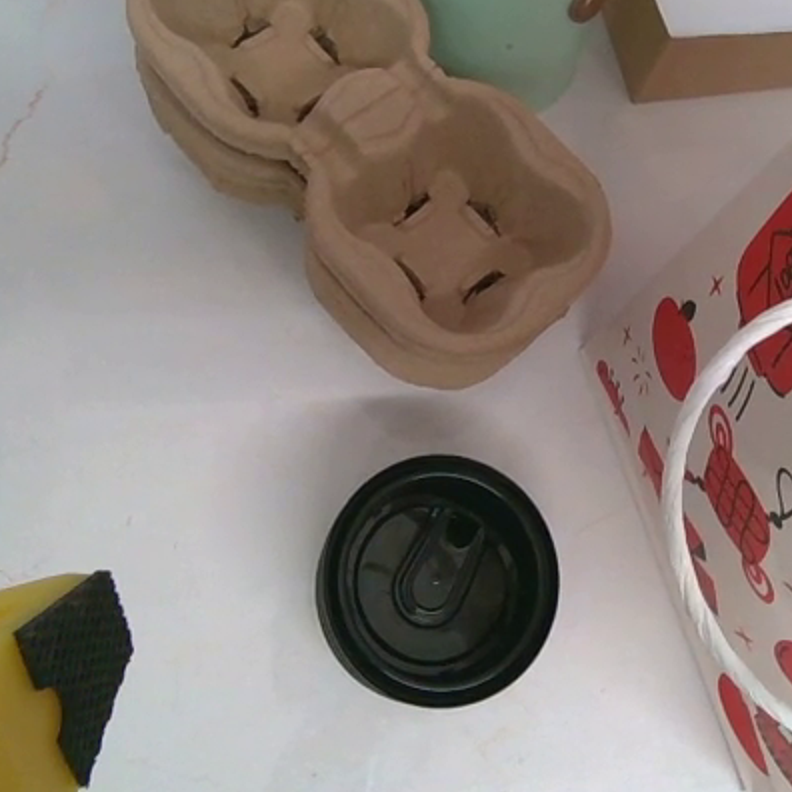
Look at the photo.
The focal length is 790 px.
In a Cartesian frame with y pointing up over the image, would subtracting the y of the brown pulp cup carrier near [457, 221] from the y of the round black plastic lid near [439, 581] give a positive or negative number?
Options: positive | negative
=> negative
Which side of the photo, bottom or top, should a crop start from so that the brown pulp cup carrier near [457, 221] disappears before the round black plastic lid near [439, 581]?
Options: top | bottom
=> top
